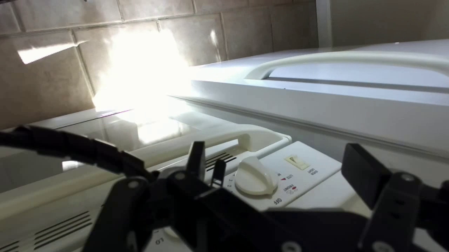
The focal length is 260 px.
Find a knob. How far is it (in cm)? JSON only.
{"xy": [255, 176], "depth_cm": 28.8}
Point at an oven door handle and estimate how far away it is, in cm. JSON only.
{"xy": [224, 135], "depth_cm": 34.5}
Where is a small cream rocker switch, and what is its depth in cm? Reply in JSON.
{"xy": [297, 162], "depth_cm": 34.0}
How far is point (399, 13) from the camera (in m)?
1.122
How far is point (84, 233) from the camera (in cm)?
25.5
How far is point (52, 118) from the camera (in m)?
0.879
